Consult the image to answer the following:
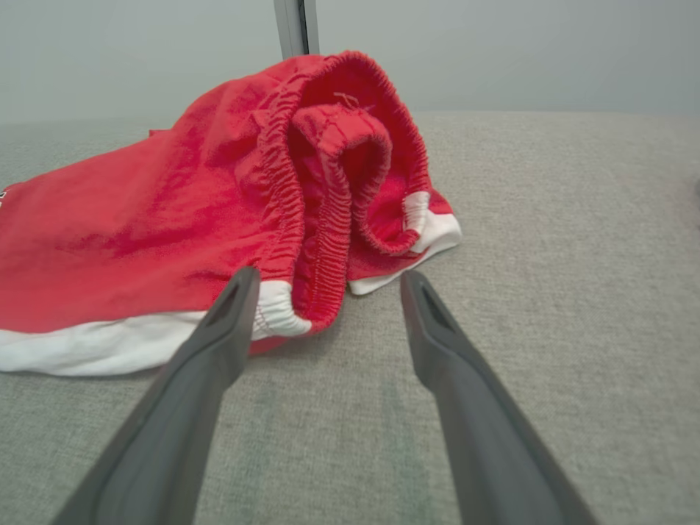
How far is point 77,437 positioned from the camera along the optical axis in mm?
133

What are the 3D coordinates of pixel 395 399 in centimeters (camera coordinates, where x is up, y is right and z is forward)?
(-5.2, 1.7, 13.8)

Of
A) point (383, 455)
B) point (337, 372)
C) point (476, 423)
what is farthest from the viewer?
point (337, 372)

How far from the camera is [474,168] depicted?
0.256m

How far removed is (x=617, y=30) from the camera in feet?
1.688

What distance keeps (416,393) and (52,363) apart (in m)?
0.155

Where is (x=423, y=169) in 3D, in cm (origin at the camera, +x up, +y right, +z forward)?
(4.3, 3.4, 16.9)

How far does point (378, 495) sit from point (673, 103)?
736 millimetres

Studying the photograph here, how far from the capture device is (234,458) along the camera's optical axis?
0.416 ft

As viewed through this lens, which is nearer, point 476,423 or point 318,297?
point 476,423

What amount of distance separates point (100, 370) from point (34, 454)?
0.037 m

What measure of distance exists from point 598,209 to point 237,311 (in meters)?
0.221

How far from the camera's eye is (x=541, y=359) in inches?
5.82

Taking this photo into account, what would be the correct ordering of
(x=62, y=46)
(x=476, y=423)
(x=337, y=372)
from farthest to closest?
1. (x=62, y=46)
2. (x=337, y=372)
3. (x=476, y=423)

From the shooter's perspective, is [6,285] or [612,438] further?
[6,285]

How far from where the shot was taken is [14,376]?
15.0 cm

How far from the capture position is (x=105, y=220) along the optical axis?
18.0 cm

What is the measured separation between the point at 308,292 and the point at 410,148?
82 millimetres

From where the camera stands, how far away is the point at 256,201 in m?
0.169

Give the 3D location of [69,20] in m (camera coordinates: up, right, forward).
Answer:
(0.432, -0.500, 0.592)

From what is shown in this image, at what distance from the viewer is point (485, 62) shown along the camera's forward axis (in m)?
0.572

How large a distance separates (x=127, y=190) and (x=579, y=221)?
0.253 metres

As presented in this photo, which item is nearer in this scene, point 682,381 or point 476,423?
point 476,423
